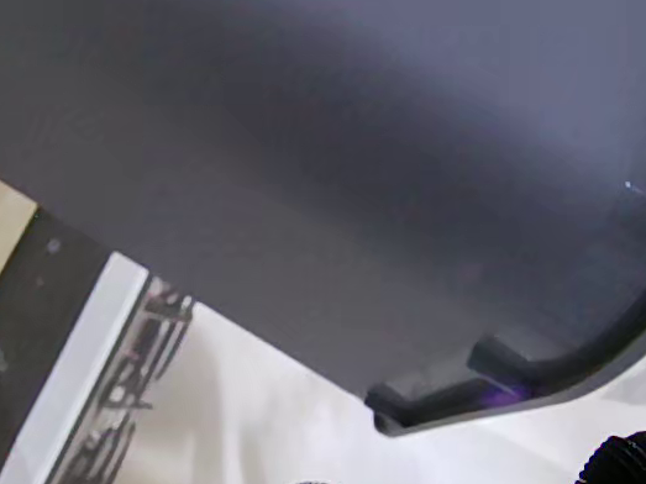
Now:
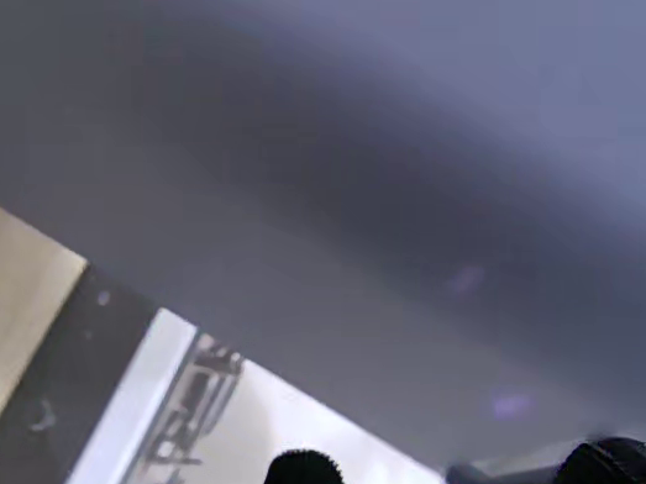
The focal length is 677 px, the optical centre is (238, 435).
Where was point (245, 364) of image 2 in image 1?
[195, 309]
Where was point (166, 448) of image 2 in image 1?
[118, 393]
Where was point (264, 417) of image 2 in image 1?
[213, 361]
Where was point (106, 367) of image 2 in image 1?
[59, 313]
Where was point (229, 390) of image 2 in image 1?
[179, 336]
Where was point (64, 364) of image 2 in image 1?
[17, 311]
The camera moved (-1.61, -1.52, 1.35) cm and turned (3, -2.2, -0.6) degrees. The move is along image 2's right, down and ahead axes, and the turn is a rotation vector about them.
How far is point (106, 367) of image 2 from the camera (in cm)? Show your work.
Match in image 1: (59, 313)
Lens distortion: small
Corrected for the turn = (59, 313) rotated by (-3, 2.2, 0.6) degrees = (89, 349)
Disparity in y = 349 - 367 = -18 px
Pixels from centre = 349 - 435 = -86 px
Depth = (focal length × move down - pixels from centre × move ahead) / disparity = (677 × (-1.52) - (-86) × 1.35) / (-18) = (-1029.04 - (-116.1)) / (-18) = -912.94 / (-18) = 50.7 cm
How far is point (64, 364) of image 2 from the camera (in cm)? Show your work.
Match in image 1: (17, 311)
Lens distortion: small
Corrected for the turn = (17, 311) rotated by (-3, 2.2, 0.6) degrees = (48, 346)
Disparity in y = 346 - 364 = -18 px
Pixels from centre = 346 - 435 = -89 px
Depth = (focal length × move down - pixels from centre × move ahead) / disparity = (677 × (-1.52) - (-89) × 1.35) / (-18) = (-1029.04 - (-120.15)) / (-18) = -908.89 / (-18) = 50.5 cm
